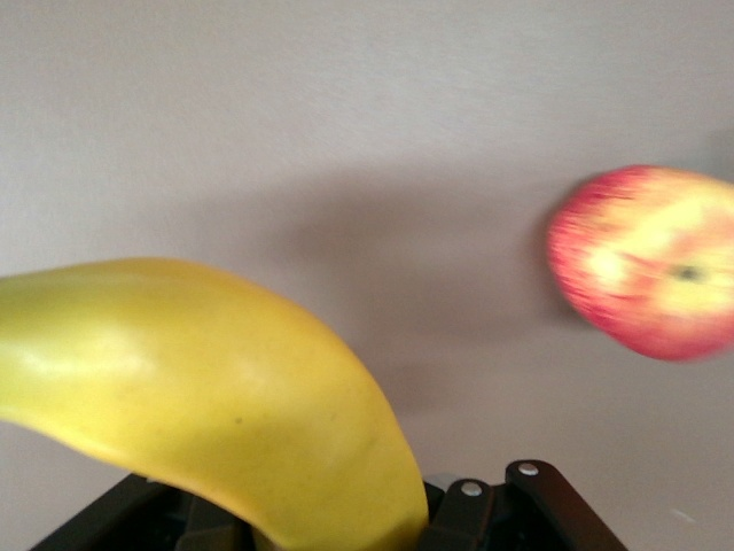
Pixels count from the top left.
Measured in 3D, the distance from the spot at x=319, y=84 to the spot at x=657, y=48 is 14.1 centimetres.
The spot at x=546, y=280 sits 21.0 centimetres from the camera.
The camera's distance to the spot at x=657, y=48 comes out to 18.2 centimetres.
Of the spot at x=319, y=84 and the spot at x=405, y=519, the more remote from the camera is the spot at x=319, y=84.
